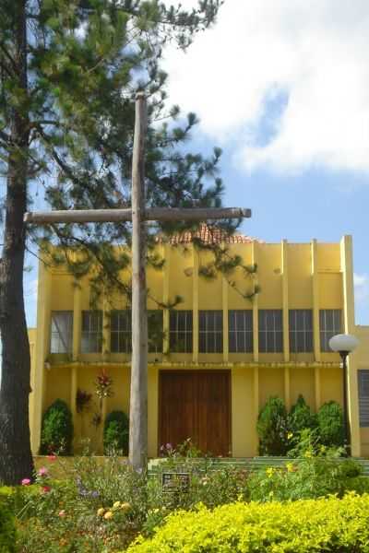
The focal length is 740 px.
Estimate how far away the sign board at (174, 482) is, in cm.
735.5
